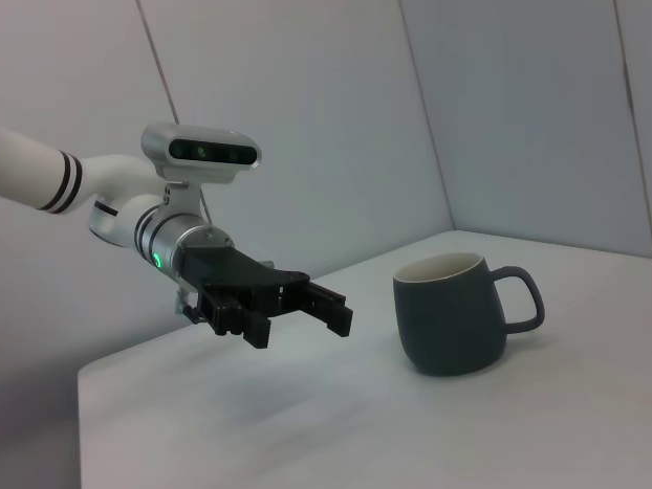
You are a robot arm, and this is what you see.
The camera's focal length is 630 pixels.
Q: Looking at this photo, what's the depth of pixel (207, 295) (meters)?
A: I'd estimate 0.453m.
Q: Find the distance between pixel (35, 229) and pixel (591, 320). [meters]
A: My estimate is 0.670m.
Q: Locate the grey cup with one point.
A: (455, 312)
